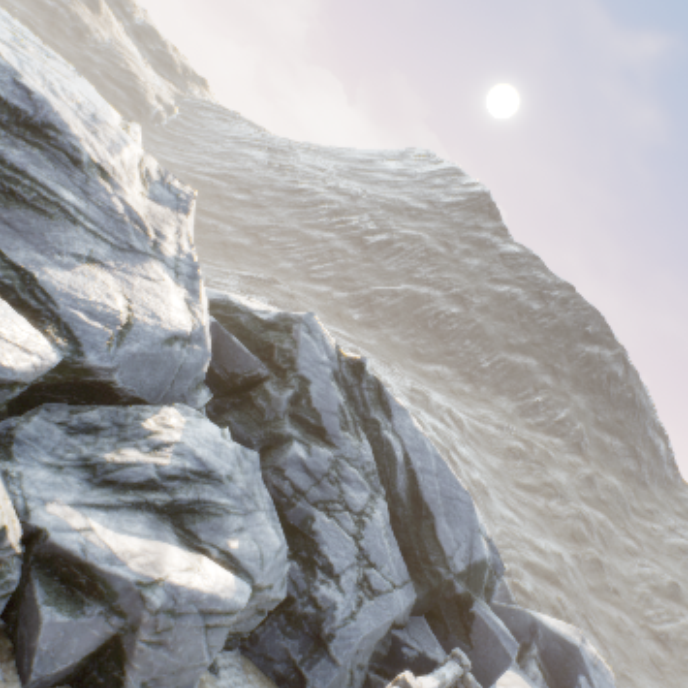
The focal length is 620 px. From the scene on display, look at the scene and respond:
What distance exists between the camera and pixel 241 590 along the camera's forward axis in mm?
13533

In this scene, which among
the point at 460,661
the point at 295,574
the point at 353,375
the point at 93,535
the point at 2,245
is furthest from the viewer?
the point at 353,375

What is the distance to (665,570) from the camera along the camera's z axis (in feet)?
237

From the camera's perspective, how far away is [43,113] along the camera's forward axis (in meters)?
16.2

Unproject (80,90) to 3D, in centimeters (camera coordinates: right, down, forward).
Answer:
(-773, -760, 1920)

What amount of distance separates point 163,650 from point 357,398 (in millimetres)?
12939

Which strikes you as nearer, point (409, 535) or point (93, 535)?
point (93, 535)

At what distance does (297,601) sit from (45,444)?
25.8ft

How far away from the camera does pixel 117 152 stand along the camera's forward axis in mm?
18740

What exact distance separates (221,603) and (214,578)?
606 mm

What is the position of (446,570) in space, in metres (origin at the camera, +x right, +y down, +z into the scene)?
(3.68, 7.87, 21.71)

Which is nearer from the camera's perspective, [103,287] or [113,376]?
[113,376]

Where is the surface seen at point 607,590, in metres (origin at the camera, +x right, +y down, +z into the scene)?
(26.05, 24.12, 59.40)

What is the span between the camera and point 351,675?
18.1 metres

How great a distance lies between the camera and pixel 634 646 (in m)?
53.4

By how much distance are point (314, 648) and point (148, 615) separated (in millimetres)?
6999

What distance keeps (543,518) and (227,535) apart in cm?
5549

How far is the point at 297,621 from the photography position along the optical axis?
17345 millimetres

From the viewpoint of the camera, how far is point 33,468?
12.9m

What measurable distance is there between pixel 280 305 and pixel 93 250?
58472 mm

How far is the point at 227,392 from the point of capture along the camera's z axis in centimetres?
2229

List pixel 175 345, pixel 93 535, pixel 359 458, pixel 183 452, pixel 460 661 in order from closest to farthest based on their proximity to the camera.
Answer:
pixel 93 535, pixel 183 452, pixel 175 345, pixel 460 661, pixel 359 458

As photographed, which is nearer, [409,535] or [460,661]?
[460,661]
